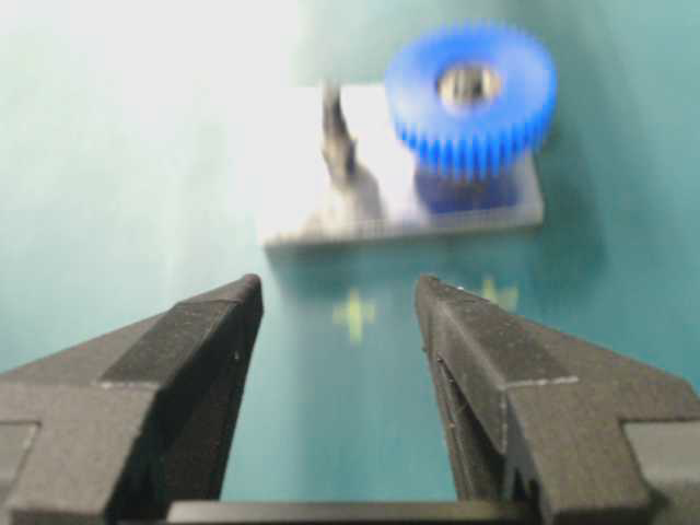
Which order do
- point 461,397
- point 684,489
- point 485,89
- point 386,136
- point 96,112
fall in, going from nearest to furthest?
point 684,489, point 461,397, point 485,89, point 386,136, point 96,112

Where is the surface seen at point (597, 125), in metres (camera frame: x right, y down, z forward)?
(0.148, -0.087, 0.418)

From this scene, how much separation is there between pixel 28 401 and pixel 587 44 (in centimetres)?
44.3

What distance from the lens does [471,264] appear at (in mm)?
378

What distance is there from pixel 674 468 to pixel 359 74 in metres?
0.403

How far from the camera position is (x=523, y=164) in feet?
1.247

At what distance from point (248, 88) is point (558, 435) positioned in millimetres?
406

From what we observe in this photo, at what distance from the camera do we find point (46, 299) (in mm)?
388

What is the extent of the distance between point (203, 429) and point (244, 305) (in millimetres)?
29

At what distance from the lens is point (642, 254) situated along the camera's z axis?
0.373 metres

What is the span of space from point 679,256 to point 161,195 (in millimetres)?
289

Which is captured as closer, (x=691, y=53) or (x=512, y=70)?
(x=512, y=70)

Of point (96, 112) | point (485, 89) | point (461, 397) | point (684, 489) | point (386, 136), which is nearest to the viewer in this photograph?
point (684, 489)

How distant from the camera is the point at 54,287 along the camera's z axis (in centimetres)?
39.1

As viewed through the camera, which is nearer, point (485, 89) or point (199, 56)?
point (485, 89)

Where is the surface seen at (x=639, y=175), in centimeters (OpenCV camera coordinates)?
(16.5, -5.5, 39.9)

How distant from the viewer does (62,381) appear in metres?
0.091

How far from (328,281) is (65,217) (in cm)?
16.3

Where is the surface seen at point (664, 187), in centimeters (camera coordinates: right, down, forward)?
(17.6, -4.7, 39.3)

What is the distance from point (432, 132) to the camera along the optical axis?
33.1 centimetres

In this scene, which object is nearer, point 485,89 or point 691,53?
point 485,89

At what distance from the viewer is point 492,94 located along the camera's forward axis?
33.8 centimetres

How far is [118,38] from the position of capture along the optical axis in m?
0.487
